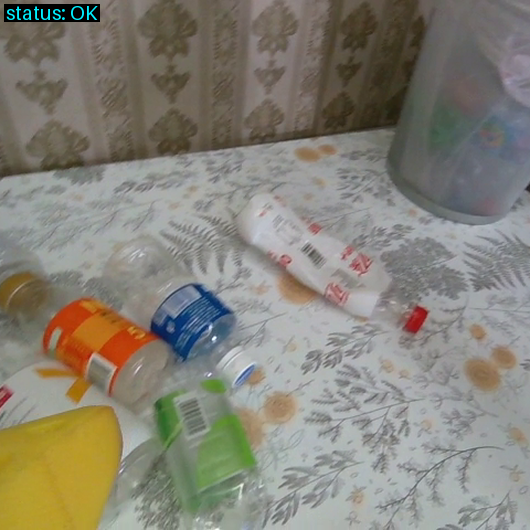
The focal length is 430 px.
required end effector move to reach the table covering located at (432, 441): 0.096 metres right, 0.246 metres down and 0.215 metres forward
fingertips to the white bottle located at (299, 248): 0.388 metres
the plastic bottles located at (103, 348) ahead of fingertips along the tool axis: 0.194 metres
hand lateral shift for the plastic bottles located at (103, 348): 0.171 metres left
